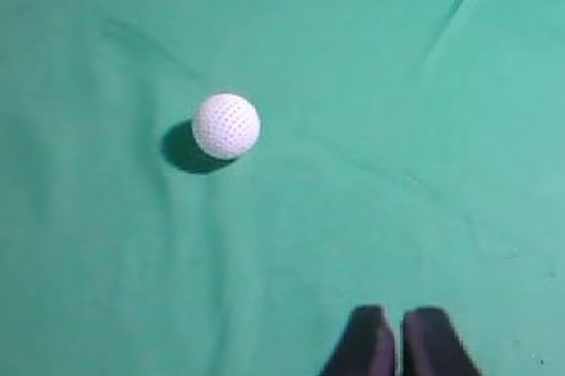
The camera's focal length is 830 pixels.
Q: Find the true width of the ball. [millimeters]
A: The ball: about 40 millimetres.
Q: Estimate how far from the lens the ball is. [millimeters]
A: 504 millimetres from the camera.
